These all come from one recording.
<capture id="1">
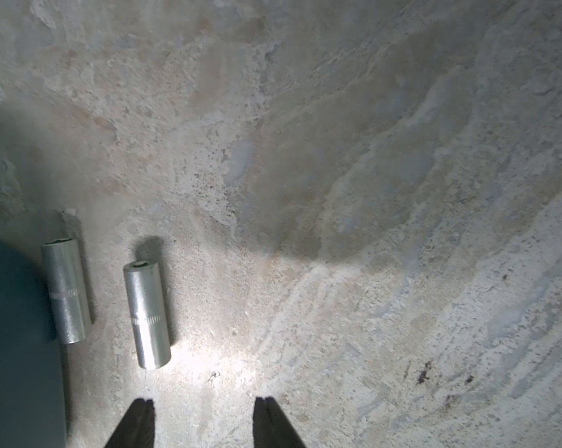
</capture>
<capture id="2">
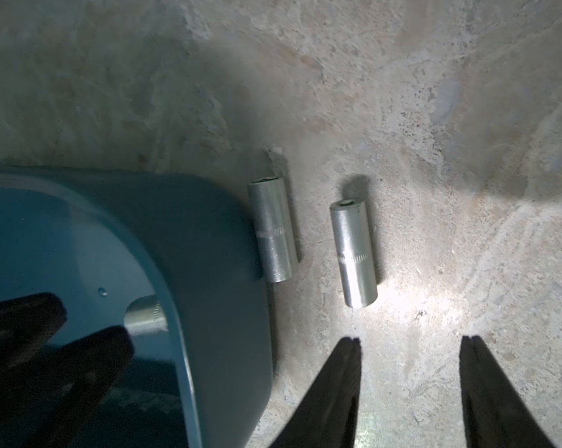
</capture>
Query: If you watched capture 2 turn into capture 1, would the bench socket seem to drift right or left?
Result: left
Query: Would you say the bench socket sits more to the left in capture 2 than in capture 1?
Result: no
